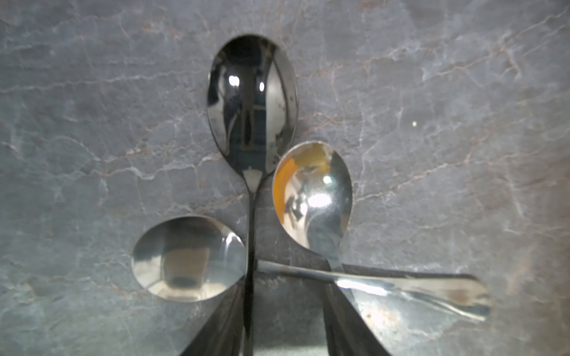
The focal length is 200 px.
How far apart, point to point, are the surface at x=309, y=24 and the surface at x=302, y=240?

0.099 m.

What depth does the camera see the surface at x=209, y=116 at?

0.084 m.

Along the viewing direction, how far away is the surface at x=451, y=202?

0.101 m.

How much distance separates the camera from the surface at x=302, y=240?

0.094 m.

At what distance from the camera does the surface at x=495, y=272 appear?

0.101 m.

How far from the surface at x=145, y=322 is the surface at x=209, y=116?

0.098 m.

